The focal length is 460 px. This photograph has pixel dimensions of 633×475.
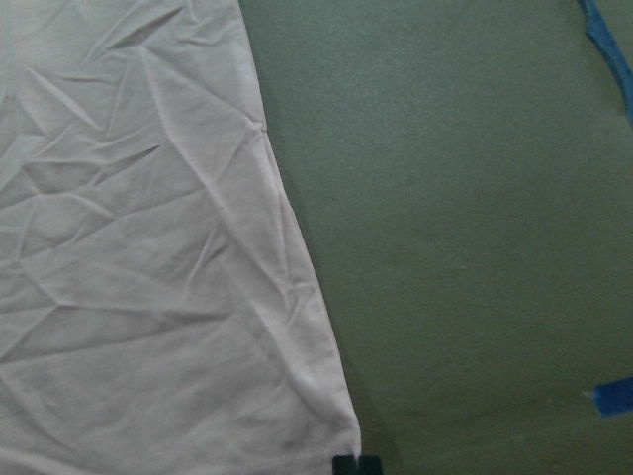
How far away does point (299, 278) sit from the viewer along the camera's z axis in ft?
0.58

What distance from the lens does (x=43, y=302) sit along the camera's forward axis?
0.607 feet

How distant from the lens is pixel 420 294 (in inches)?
6.78

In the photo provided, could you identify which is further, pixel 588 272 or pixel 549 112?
pixel 549 112

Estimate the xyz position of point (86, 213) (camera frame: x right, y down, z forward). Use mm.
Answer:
(-99, -10, 195)

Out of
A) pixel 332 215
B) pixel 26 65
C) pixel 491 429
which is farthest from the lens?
pixel 26 65

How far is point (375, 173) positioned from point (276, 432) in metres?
0.11

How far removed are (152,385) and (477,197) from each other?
0.14 m

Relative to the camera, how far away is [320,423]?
0.16m

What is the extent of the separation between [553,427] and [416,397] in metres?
0.05

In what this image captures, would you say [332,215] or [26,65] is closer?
[332,215]

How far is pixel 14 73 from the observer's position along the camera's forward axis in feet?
0.73

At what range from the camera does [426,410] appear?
0.525 feet

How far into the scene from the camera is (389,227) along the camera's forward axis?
0.594ft

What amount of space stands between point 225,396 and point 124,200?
93 mm

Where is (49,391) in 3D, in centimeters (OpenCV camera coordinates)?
(-10.2, 5.9, 17.4)

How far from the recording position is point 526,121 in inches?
7.45

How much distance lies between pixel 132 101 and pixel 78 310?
0.315 ft

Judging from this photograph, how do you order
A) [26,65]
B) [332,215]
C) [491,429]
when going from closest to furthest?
[491,429] → [332,215] → [26,65]

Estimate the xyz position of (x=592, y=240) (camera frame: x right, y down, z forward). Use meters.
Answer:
(0.104, 0.002, 0.172)

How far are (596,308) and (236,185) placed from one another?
0.476 feet

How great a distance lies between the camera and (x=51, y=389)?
0.572 ft

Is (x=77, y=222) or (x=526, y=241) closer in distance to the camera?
(x=526, y=241)
